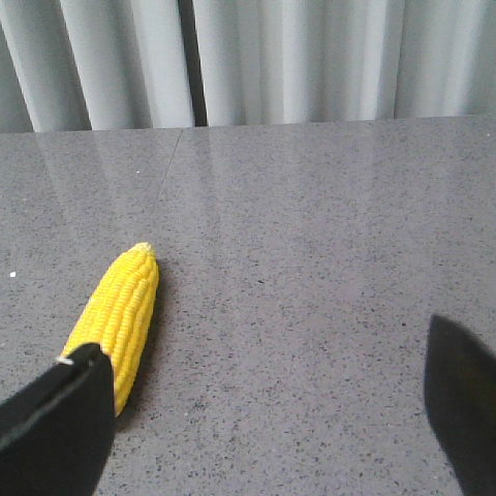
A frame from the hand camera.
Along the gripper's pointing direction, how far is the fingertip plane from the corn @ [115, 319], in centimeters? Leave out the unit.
21.2
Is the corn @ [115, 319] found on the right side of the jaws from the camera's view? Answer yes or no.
no
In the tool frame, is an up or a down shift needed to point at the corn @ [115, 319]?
down
